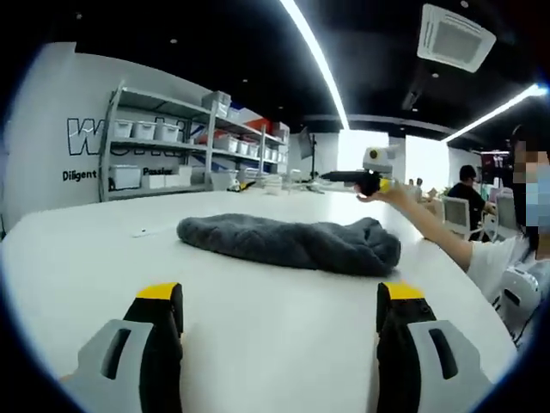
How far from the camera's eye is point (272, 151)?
171.69 inches

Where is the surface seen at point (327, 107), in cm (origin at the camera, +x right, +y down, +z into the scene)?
(144.1, -285.1, 462.6)

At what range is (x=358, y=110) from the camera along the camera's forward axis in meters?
4.408

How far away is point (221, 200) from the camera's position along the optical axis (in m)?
0.839

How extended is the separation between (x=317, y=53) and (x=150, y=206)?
2.562 m

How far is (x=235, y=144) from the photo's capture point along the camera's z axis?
10.084ft

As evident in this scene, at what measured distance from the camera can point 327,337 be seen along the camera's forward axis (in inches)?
4.46

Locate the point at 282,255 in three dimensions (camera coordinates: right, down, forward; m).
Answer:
(0.005, 0.066, 0.238)

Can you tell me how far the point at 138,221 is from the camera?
0.370 m

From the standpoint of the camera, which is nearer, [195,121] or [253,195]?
[253,195]

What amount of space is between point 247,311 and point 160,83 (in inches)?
128.86

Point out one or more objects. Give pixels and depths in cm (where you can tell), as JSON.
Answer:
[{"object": "towel", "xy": [296, 242], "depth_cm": 23.9}, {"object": "white table", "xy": [86, 258]}]

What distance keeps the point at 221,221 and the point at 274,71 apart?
373.2cm

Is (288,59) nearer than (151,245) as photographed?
No

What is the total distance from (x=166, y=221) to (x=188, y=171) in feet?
7.543

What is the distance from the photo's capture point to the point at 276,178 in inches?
47.84

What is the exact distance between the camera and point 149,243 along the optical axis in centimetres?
26.0

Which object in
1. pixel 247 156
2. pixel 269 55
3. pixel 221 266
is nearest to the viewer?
pixel 221 266
